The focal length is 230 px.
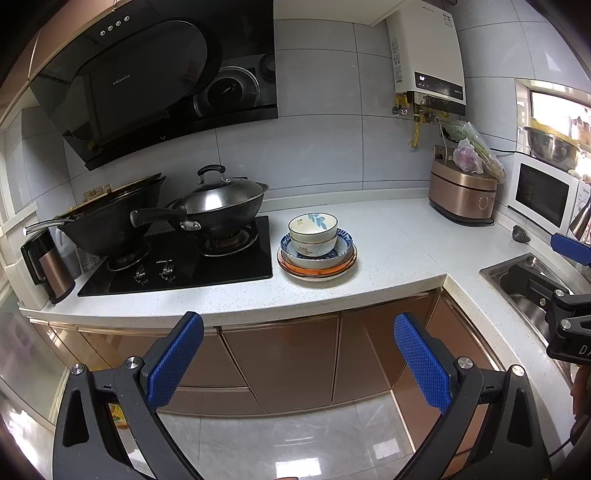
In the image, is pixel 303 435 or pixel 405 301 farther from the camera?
pixel 303 435

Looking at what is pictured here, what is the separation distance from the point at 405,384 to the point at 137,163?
1667mm

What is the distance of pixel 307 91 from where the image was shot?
81.5 centimetres

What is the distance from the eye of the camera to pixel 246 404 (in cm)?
85.1

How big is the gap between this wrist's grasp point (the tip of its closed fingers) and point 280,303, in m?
0.418

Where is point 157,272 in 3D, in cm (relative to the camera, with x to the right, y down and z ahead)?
(-47.8, 8.1, 68.1)

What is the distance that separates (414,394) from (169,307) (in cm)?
102.3

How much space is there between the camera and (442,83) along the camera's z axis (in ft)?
2.183

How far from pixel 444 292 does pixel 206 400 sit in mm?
1049

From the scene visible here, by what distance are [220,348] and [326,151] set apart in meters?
0.906

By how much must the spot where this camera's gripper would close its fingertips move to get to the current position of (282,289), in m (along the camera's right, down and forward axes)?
(-0.035, 0.070, 0.449)

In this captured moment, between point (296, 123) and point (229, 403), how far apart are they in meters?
1.304

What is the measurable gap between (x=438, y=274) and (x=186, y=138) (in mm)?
1107

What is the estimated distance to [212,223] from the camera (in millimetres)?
614

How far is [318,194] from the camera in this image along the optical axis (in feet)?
3.478

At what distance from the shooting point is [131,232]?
663mm

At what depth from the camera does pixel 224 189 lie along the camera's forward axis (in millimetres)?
656

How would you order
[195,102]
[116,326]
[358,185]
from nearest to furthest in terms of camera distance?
[116,326]
[195,102]
[358,185]

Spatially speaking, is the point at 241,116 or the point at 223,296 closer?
the point at 223,296

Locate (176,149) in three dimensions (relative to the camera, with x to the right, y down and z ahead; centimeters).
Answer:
(-54.8, -45.7, 86.6)

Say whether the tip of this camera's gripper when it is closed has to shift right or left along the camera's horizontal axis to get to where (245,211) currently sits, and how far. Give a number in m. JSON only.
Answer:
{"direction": "left", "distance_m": 0.149}

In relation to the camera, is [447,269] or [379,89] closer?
[447,269]

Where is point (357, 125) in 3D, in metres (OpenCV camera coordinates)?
(0.286, -0.575, 0.914)

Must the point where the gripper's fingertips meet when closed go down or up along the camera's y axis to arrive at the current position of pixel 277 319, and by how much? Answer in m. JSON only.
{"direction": "down", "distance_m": 0.143}

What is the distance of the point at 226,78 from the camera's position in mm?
694

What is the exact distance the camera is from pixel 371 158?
100.0 centimetres

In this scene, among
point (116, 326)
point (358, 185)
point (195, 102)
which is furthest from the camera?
point (358, 185)
